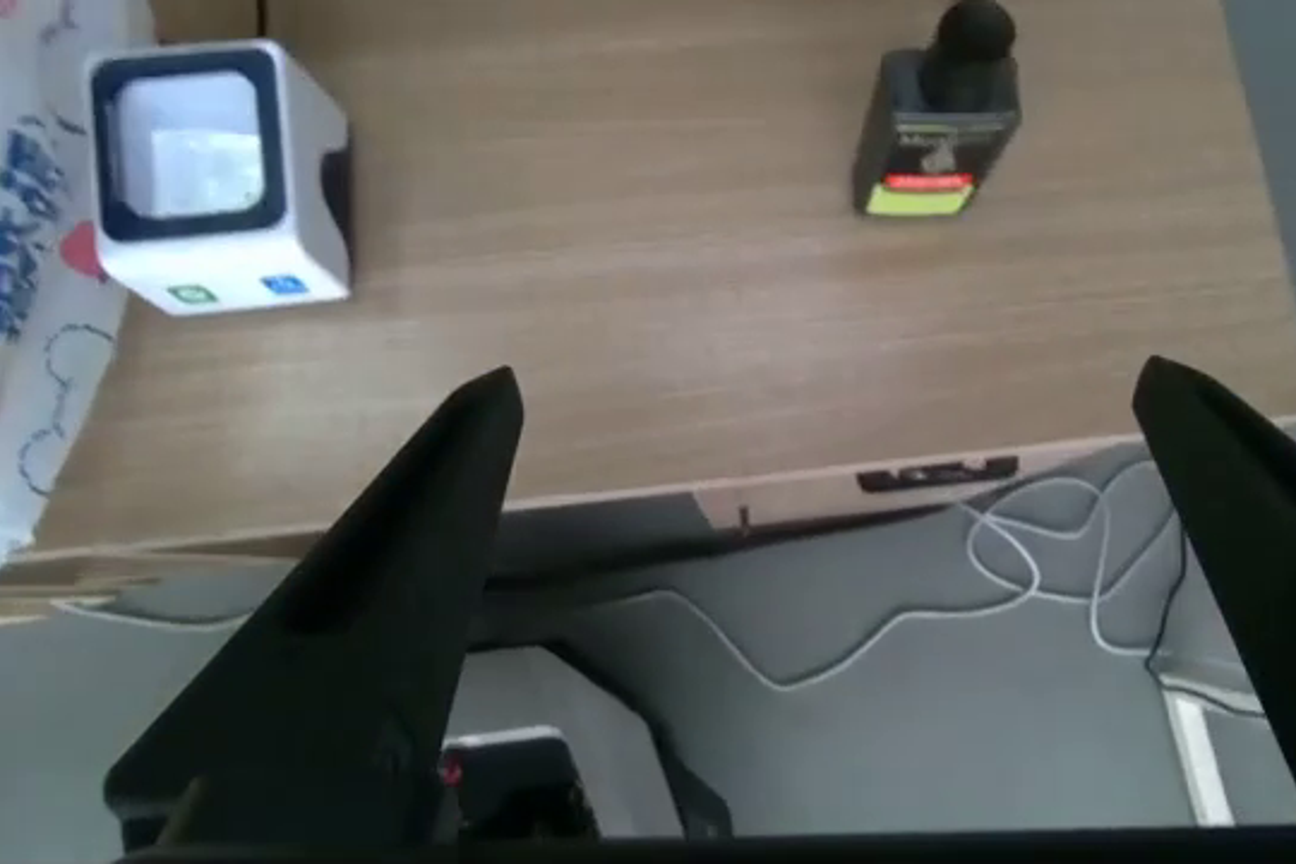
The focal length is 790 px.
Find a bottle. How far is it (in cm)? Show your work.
Location: (944, 111)
Opposite edges: (870, 108), (1018, 108)
Apparent span = 1018 - 870 = 148 px
Real span: about 6.7 cm
Depth = focal length * real span / apparent span = 790 * 6.7 / 148 = 35.8 cm
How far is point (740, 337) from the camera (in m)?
0.42
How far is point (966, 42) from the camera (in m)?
0.31
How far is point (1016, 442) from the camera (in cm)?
42.4
